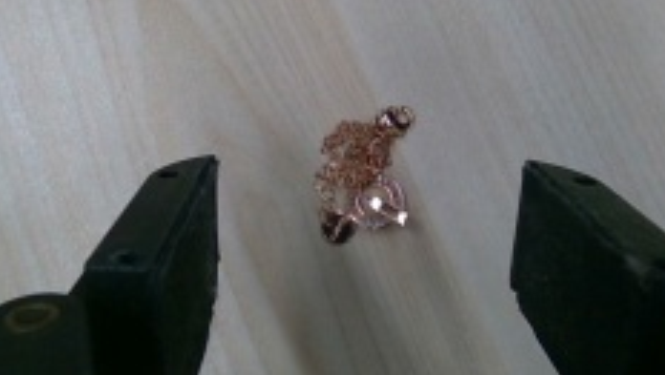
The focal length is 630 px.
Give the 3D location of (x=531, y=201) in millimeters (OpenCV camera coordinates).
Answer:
(30, 2, 97)

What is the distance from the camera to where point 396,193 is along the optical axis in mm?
136

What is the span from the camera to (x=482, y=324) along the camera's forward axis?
137mm

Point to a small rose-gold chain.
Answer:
(359,176)

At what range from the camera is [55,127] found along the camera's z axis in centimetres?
13.6

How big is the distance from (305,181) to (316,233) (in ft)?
0.04

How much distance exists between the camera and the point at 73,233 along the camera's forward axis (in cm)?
13.5

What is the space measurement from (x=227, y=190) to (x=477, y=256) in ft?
0.18

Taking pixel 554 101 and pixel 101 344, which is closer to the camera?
pixel 101 344

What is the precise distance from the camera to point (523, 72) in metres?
0.14

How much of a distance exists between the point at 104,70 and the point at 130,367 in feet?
0.28

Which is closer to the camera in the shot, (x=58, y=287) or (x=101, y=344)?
(x=101, y=344)

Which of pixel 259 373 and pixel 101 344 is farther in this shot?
pixel 259 373

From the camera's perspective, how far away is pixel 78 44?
0.450 feet

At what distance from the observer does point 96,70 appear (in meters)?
0.14

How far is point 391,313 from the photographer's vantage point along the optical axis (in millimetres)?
136

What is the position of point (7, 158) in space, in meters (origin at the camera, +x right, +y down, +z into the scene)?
(-0.073, -0.006, 0.136)

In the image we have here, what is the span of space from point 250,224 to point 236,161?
0.01 meters
